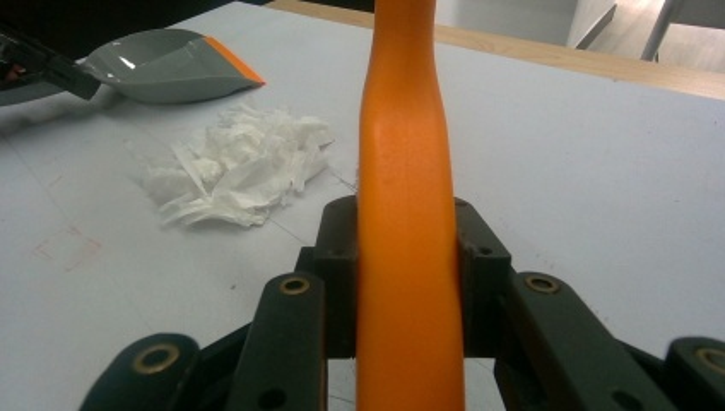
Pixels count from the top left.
- How far from the handle at x=402, y=136 is the spot at x=385, y=175 in mm? Roughly is fine.
- 11 mm
- How far apart, point to point, are the spot at x=438, y=43 and the spot at x=81, y=144?
[1] 387 mm [2] 261 mm [3] 175 mm [4] 118 mm
- [1] 387 mm
- From the camera's point of view, which is nearer: the spot at x=81, y=144 or the handle at x=402, y=136?
[1] the spot at x=81, y=144 [2] the handle at x=402, y=136
- [2] the handle at x=402, y=136
- What depth would a depth sensor at the camera report for the spot at x=385, y=175?
[1] 157 mm [2] 288 mm [3] 86 mm [4] 47 mm
- [3] 86 mm
- Depth estimate for the spot at x=489, y=291, please.
[1] 75 mm [2] 24 mm [3] 14 mm [4] 43 mm
- [1] 75 mm
